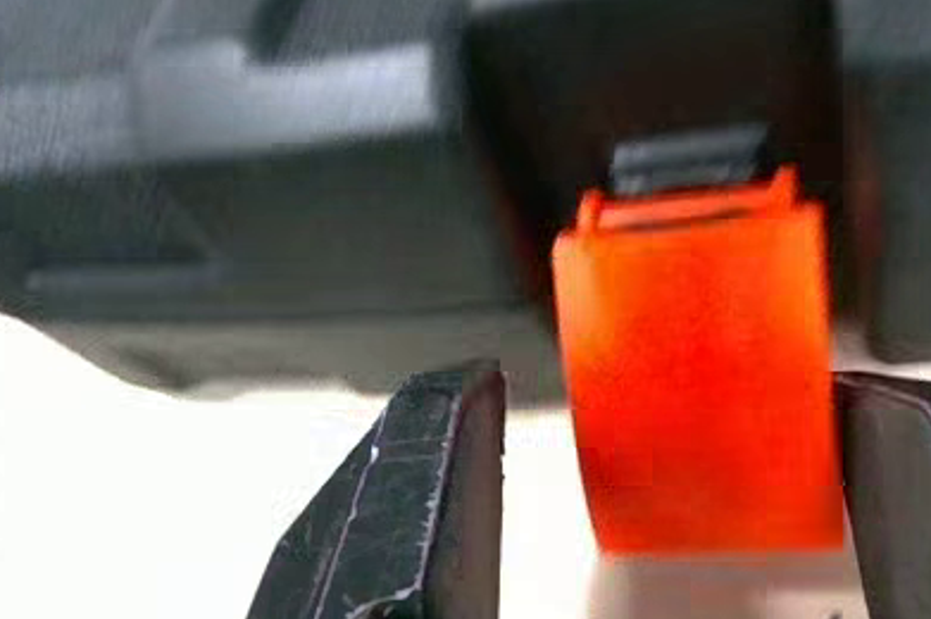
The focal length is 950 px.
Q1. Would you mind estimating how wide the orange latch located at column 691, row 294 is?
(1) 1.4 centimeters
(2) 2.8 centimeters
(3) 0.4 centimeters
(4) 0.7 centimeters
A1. 2

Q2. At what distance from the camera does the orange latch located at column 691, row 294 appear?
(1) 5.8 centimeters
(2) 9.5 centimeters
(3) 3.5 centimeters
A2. 2

